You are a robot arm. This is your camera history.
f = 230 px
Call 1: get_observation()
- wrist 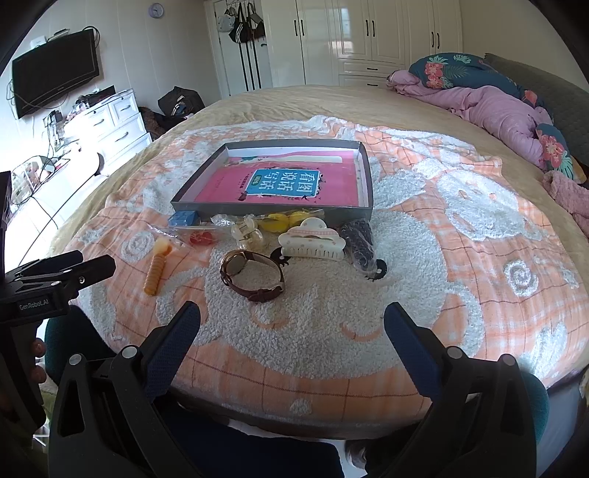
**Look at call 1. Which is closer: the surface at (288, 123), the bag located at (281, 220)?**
bag located at (281, 220)

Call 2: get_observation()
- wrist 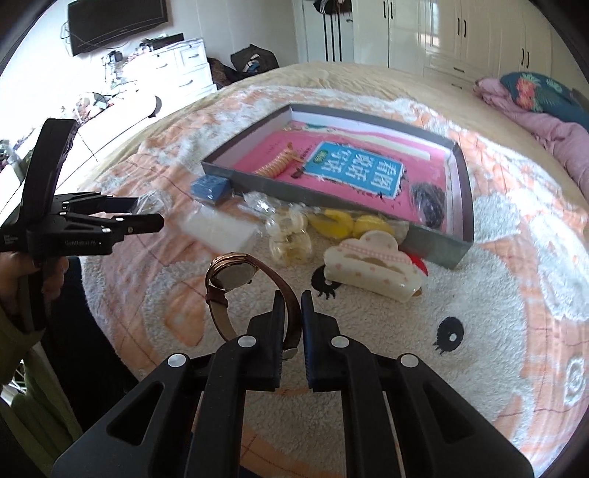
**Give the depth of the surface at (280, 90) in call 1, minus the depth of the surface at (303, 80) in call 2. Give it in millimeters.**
623

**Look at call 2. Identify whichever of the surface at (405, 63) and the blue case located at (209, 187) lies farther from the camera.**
surface at (405, 63)

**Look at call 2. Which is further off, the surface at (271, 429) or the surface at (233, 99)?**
surface at (233, 99)

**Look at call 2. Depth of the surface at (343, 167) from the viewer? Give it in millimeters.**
271

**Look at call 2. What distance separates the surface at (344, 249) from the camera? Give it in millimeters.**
167

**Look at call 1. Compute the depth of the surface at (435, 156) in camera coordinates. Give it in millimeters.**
416

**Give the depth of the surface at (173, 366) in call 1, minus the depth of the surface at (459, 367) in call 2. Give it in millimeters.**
-41

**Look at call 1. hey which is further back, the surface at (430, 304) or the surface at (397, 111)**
surface at (397, 111)

